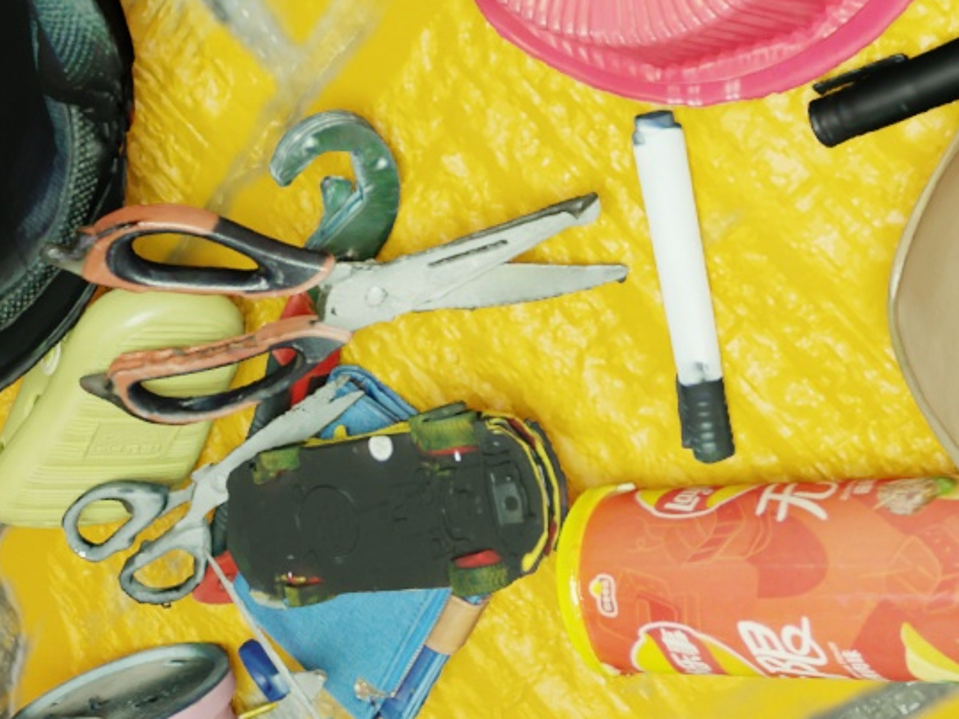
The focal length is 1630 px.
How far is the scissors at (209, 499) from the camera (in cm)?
70.6
